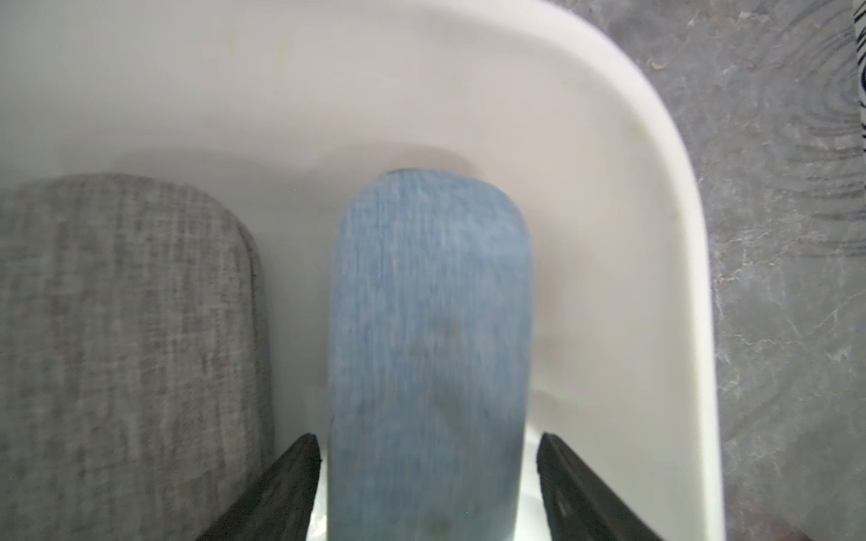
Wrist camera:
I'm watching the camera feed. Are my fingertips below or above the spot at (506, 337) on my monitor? Below.
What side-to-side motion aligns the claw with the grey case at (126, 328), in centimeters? Left: 6.6 cm.
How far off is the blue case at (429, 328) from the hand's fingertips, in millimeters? 44 mm.
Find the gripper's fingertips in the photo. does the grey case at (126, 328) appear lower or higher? Higher.
